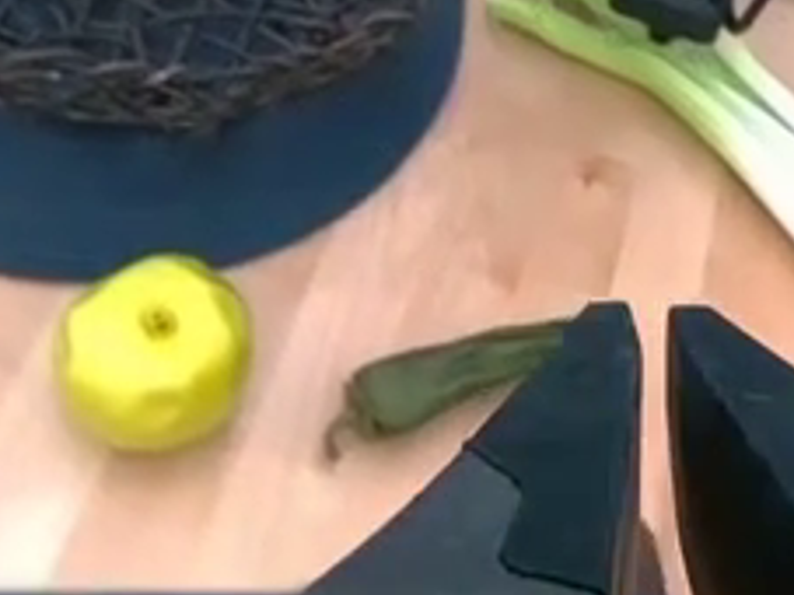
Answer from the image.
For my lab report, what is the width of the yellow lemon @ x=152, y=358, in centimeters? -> about 6.7 centimeters
